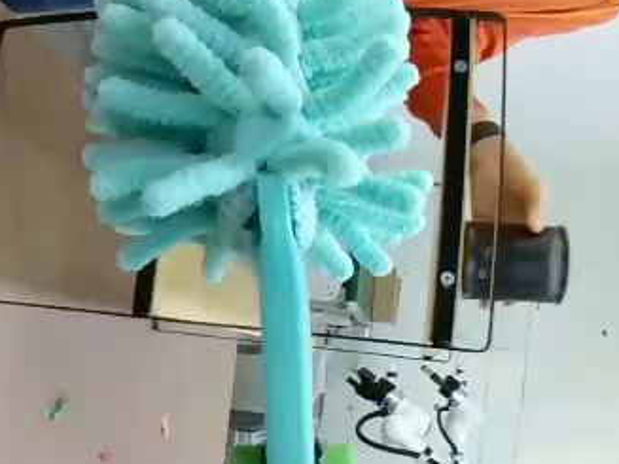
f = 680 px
How far away from the viewer does the spot at pixel (59,385) sit? No need to be exact. 592 millimeters
Figure out the depth difference between the spot at pixel (561,139) and the closer spot at pixel (106,69)
No need to be exact. 3132 millimeters
Please report the distance between the lens and the spot at pixel (281,110). No need to be exact. 136 millimeters
Taking the spot at pixel (231,343) as the closer one, how much farther is the spot at pixel (593,425)? No need to be exact. 2265 millimeters
Estimate how far from the lens the spot at pixel (591,228) is. No need to be exact. 3642 millimeters
Using depth, how far is the spot at pixel (281,110) from the spot at pixel (561,139)? No need to be exact. 3418 millimeters
